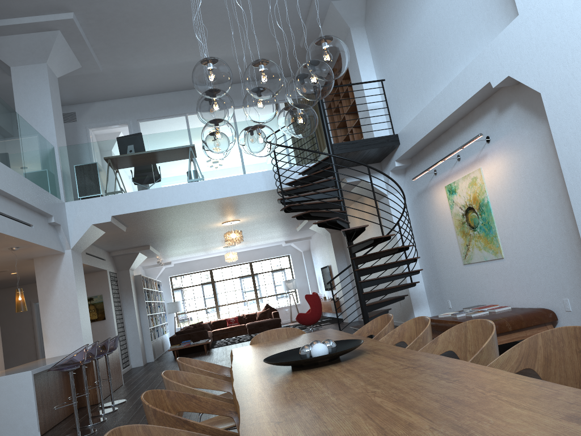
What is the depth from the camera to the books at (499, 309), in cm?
618.6
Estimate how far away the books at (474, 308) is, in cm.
682.5
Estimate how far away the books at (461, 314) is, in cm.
641.8
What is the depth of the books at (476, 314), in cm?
616.8
